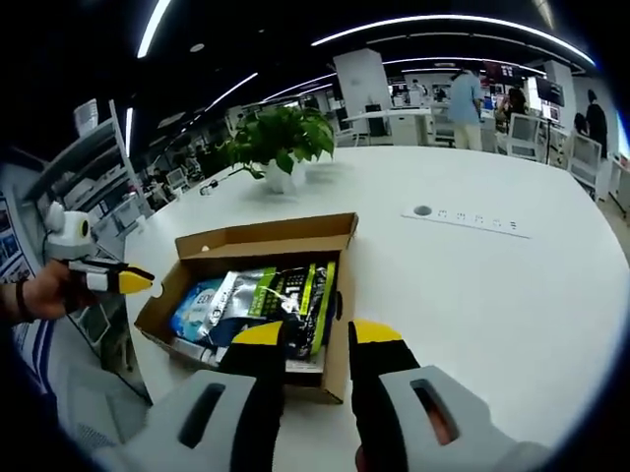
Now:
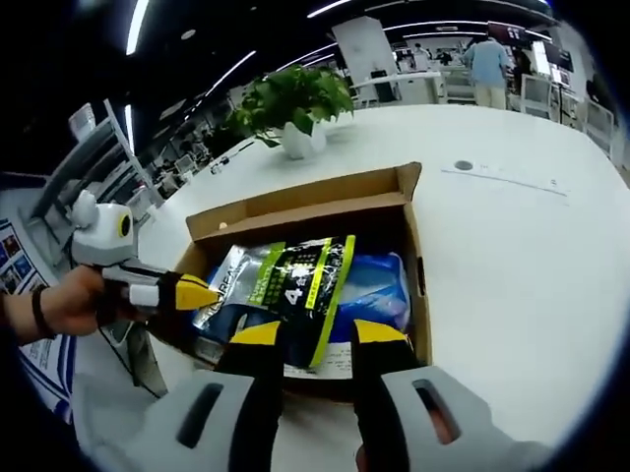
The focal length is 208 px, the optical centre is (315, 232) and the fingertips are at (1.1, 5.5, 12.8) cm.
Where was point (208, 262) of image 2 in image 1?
[191, 280]
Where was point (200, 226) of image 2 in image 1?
[186, 247]
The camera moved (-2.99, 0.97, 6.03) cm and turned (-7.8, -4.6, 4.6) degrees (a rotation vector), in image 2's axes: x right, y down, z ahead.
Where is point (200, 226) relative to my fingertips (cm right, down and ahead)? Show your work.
Same point in image 1: (186, 247)
Lens distortion: too large to triangulate
Estimated depth ≈ 29.2 cm
Right of the camera ≈ -18.2 cm
Down from the camera ≈ -0.9 cm
Offset = (right, down, depth) - fingertips = (-18.2, -0.9, 29.2) - (1.1, 5.5, 12.8) = (-19.3, -6.4, 16.4) cm
If I closed now, would that point be between the fingertips? no
